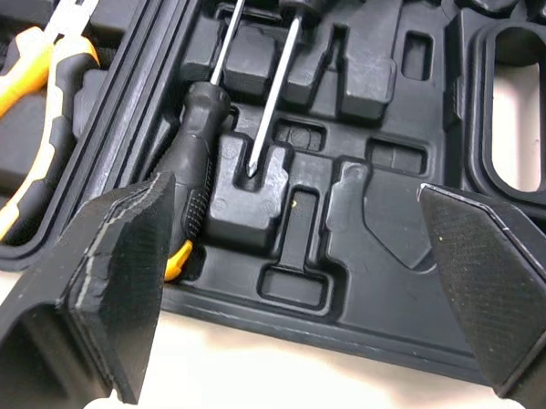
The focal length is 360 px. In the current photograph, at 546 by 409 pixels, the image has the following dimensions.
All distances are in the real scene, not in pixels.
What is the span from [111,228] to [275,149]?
0.095 meters

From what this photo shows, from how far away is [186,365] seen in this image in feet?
0.448

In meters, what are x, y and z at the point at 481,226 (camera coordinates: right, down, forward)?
(0.044, 0.005, 0.075)

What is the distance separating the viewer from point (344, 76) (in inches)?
6.50

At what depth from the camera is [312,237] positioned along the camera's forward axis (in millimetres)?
144

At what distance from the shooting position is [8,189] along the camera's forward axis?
0.487 ft

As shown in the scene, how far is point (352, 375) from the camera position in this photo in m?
0.134

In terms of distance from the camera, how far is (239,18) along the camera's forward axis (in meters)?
0.177

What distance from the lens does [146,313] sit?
7.5 cm

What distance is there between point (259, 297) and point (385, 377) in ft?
0.185

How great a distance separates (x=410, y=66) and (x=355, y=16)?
3.7 centimetres

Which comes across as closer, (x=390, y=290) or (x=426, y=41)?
(x=390, y=290)

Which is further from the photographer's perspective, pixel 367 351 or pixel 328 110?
pixel 328 110

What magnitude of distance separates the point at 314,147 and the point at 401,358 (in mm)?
94

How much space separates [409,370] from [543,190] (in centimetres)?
8.8

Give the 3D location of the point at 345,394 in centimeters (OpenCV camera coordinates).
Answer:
(2.7, 7.1, 13.2)

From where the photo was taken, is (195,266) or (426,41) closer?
(195,266)

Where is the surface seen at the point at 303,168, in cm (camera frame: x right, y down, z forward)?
(1.3, -1.5, 15.4)

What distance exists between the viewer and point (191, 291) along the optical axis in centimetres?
12.5

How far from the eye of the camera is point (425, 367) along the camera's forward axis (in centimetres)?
11.6

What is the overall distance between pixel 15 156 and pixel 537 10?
0.256 m
